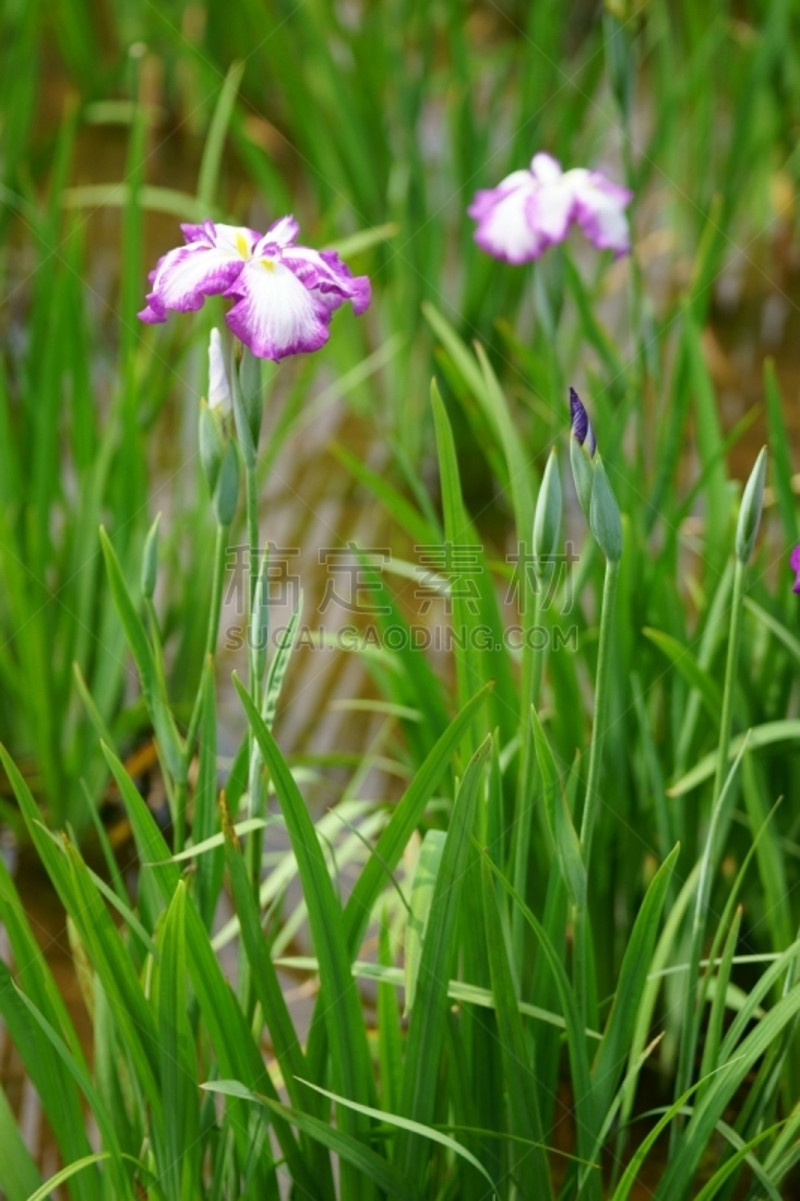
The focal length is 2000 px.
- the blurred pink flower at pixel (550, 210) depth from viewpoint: 5.3 feet
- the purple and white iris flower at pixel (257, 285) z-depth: 3.7 feet
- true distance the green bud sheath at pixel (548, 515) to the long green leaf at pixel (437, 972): 0.9 feet
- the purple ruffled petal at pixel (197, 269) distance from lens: 3.8 feet
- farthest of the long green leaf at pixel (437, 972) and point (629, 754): point (629, 754)
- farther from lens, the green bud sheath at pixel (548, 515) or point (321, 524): point (321, 524)
